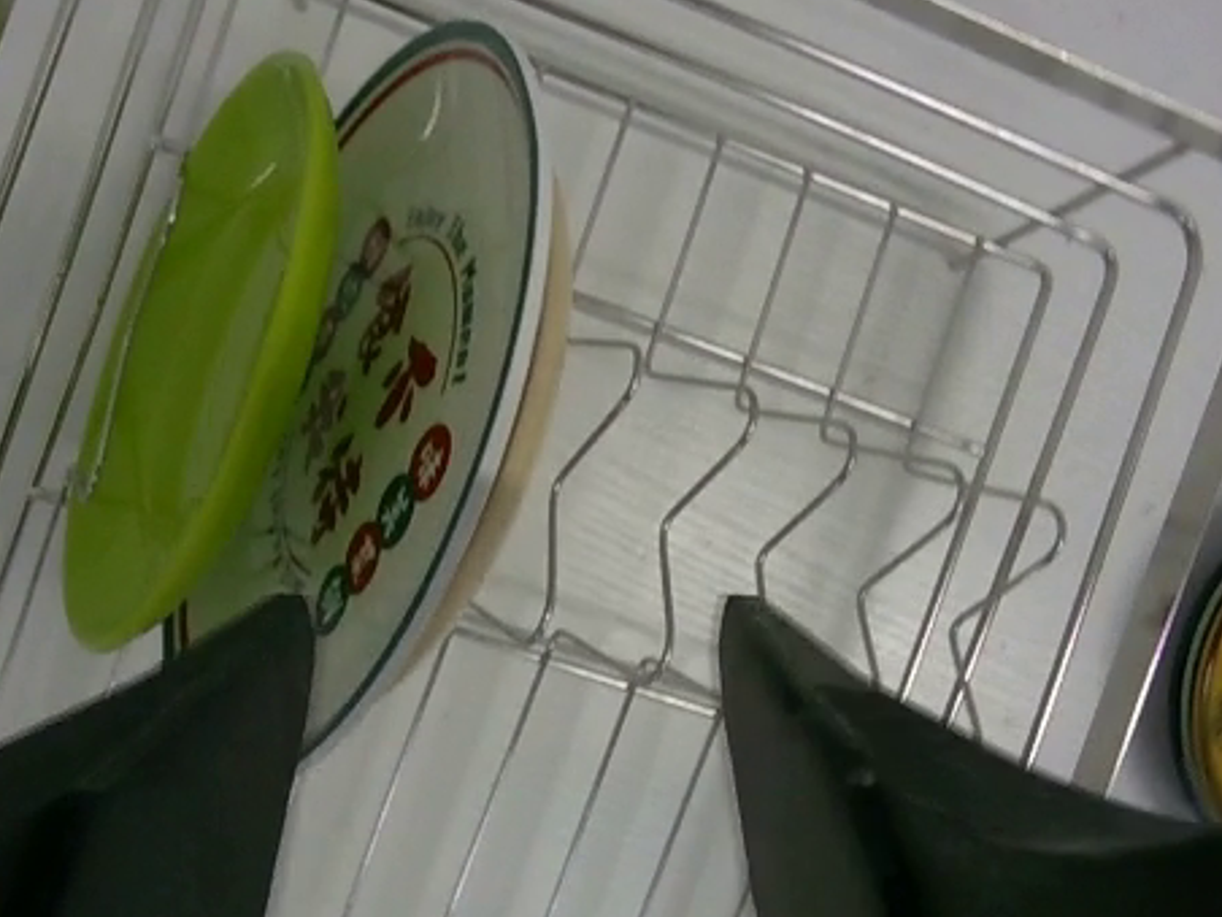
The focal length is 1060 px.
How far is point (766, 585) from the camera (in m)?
0.358
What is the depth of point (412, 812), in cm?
34.6
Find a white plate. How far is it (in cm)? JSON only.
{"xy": [431, 382], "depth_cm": 21.3}
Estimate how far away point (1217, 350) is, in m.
0.376
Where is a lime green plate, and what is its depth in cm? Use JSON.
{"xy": [206, 353], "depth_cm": 23.1}
